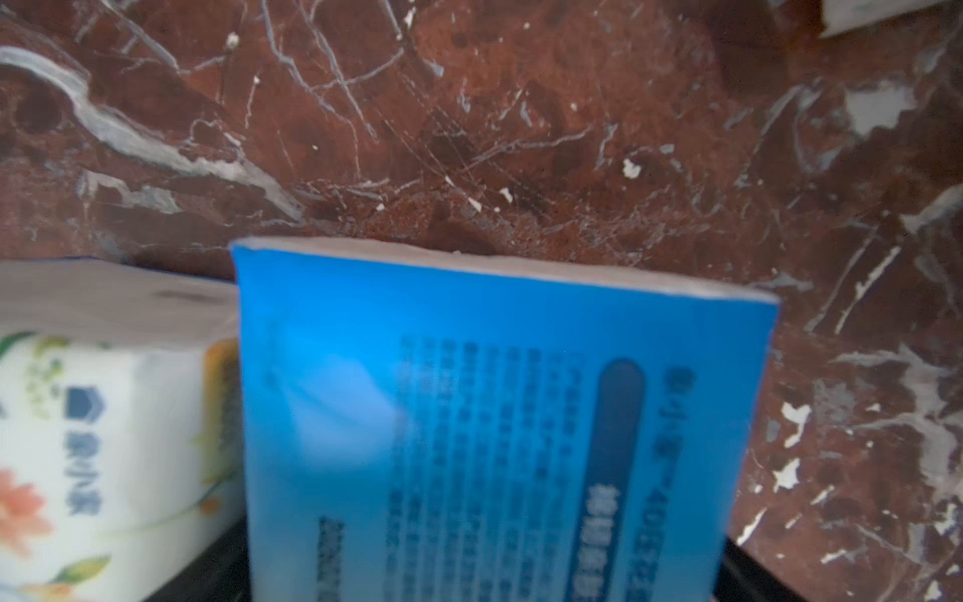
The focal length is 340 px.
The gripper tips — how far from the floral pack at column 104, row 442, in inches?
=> 3.1
